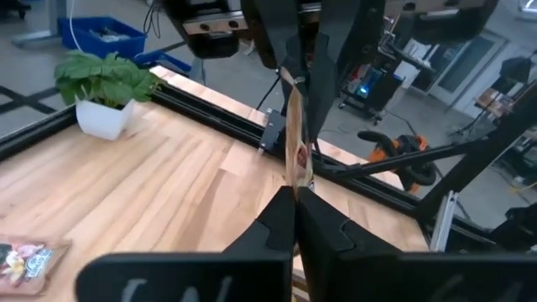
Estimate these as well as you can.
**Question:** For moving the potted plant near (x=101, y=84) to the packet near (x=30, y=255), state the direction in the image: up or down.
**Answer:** down

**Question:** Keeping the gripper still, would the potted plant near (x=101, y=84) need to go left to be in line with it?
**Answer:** no

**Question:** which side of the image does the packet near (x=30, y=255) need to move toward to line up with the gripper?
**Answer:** right

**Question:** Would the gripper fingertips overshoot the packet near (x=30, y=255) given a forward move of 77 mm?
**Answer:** no

